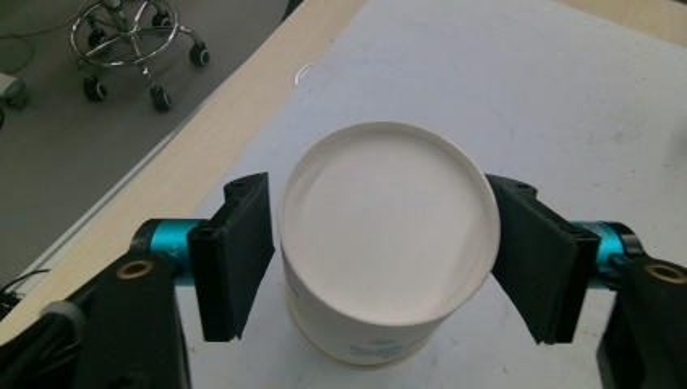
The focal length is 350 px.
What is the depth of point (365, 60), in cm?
35.3
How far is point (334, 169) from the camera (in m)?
0.092
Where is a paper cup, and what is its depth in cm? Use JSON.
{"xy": [389, 229], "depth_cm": 8.6}
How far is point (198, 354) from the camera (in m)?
0.232
